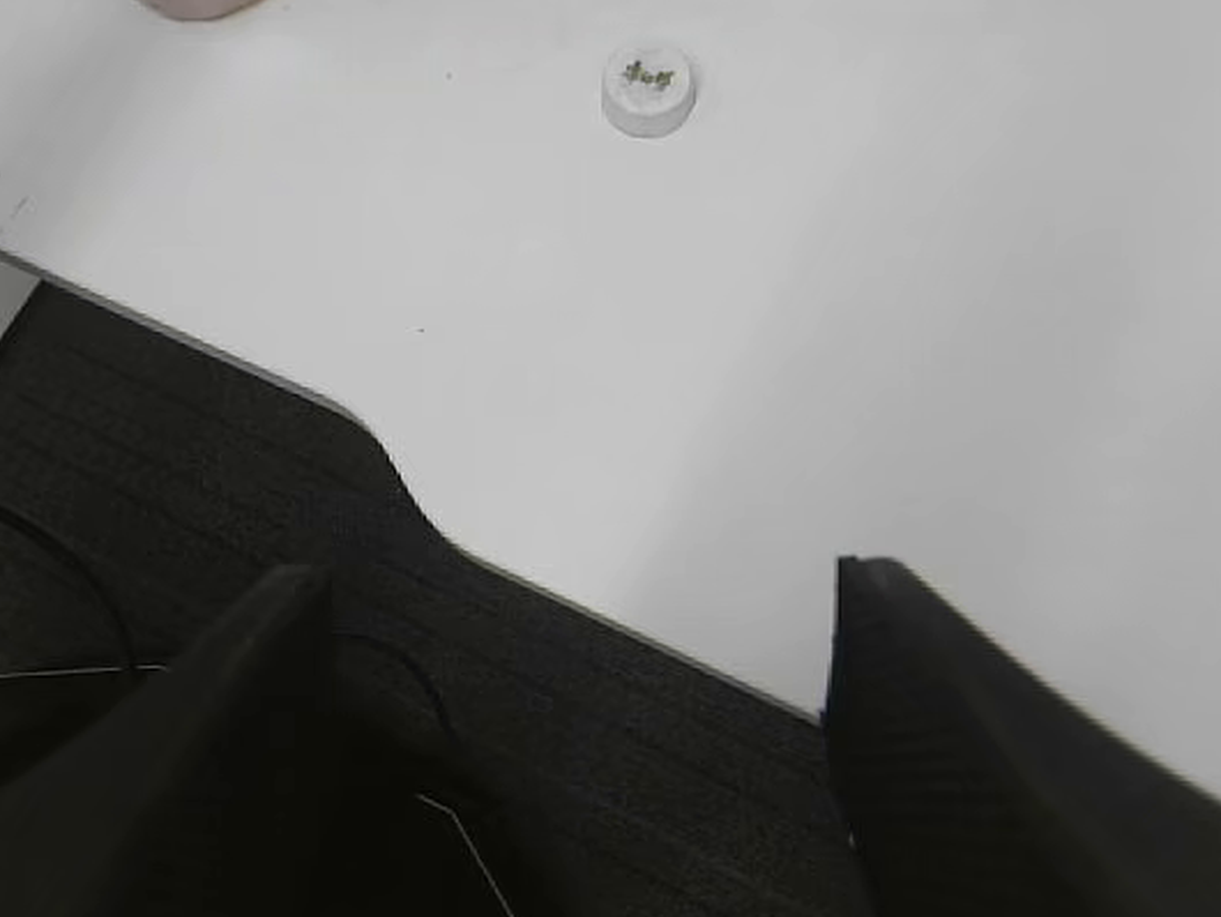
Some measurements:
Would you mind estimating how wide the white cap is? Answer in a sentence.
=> A gripper closing on the white cap needs an opening of about 3 cm.
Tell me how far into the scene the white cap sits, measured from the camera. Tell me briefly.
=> The depth at the white cap is 36 cm.
